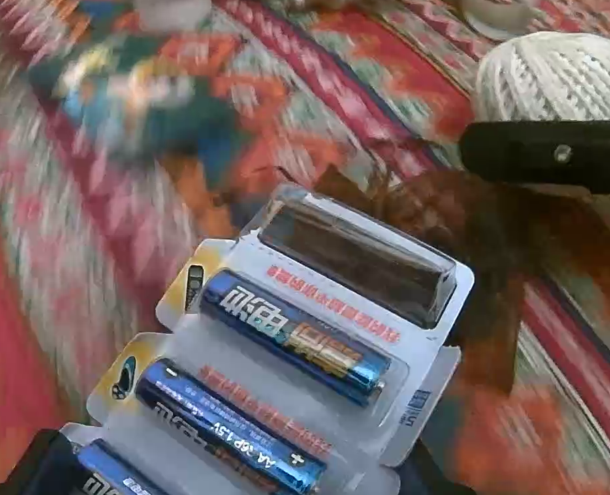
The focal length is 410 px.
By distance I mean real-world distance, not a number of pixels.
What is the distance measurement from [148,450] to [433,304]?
0.262 ft

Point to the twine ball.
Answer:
[564,74]

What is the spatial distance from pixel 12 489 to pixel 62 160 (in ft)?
0.465

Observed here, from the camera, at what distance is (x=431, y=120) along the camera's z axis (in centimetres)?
18.6

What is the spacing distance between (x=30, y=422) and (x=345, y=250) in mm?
108

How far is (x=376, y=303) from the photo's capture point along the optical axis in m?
0.105

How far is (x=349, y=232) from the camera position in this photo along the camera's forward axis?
0.115 metres

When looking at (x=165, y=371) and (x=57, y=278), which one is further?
(x=57, y=278)

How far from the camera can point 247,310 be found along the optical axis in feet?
0.319

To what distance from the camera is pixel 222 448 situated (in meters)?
0.080

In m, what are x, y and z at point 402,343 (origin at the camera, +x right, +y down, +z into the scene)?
(0.025, 0.023, 0.100)

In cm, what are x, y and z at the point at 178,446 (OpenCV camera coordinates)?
(-2.8, 4.5, 8.3)

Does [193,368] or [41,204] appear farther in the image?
[41,204]

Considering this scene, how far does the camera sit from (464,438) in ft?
0.396

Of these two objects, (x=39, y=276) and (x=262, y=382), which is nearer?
(x=262, y=382)

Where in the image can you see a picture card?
(151, 90)

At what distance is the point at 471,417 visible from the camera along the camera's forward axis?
0.408 ft

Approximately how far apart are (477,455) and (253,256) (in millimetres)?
99

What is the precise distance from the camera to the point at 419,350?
0.099 meters
